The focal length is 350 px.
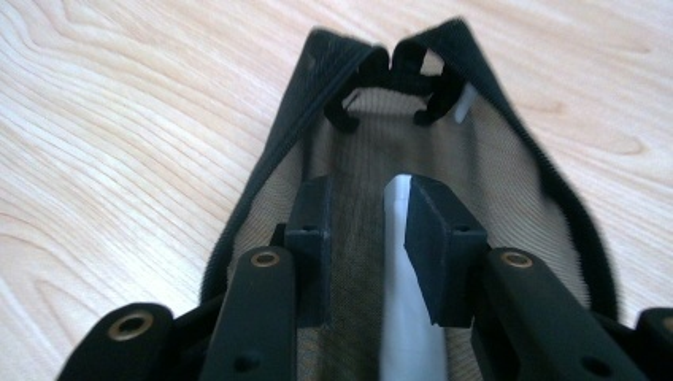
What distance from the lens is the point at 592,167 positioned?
0.170 meters

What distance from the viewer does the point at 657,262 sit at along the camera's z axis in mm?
153

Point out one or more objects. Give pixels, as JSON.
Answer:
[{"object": "black mesh pouch", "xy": [491, 183]}, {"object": "white pen-like stick", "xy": [405, 316]}]

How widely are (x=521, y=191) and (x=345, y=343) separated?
0.111m

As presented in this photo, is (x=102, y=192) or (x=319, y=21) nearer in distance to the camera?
(x=102, y=192)

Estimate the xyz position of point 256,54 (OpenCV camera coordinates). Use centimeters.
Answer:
(-4.7, -8.2, 20.5)

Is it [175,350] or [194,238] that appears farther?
[194,238]

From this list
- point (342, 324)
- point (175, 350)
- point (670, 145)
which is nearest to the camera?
point (175, 350)

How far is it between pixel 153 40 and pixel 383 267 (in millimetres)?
195

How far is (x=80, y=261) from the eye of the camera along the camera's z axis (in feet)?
0.543

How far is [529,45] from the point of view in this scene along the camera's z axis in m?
0.199

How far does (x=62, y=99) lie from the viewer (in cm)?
20.0

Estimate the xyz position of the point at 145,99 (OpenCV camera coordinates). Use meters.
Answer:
(-0.110, -0.053, 0.198)

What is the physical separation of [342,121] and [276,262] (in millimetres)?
122

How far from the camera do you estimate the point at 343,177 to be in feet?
0.574

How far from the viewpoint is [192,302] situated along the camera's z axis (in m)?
0.155

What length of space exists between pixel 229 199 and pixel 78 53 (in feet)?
0.475

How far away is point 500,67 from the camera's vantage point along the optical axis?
19.4 cm
